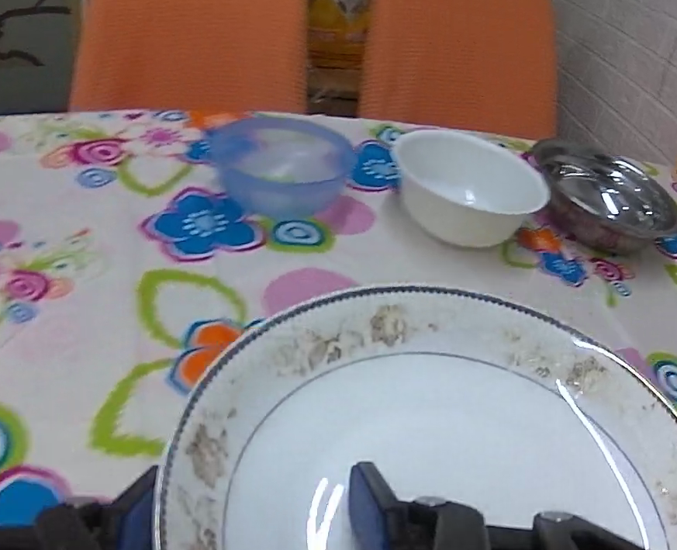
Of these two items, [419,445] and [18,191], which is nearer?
[419,445]

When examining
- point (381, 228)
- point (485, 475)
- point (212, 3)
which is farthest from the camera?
point (212, 3)

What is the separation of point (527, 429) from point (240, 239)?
245mm

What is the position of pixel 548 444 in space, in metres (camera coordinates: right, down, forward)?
(0.070, 0.054, 0.176)

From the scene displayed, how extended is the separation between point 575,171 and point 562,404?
360 millimetres

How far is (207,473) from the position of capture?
0.132 meters

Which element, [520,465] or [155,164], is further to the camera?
[155,164]

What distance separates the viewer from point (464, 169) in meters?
0.454

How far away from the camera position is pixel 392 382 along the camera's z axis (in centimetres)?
17.9

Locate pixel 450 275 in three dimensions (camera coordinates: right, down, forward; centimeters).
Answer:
(7.5, 0.0, 38.3)

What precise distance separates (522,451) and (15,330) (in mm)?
262

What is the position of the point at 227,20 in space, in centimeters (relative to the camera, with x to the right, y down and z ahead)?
(-16.8, -40.6, 84.1)

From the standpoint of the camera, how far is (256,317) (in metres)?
0.322

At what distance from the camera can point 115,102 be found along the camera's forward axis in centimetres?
85.8

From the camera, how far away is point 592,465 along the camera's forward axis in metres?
0.172

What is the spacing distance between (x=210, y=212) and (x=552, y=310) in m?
0.244

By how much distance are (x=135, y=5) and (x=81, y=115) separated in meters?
0.438

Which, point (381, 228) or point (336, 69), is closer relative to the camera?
point (381, 228)

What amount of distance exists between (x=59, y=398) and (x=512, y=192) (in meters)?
0.348

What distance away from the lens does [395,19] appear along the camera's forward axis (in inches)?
35.76

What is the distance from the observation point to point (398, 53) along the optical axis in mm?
931

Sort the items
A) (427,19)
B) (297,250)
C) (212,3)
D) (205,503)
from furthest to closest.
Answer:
(427,19), (212,3), (297,250), (205,503)

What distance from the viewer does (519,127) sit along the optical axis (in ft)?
3.352
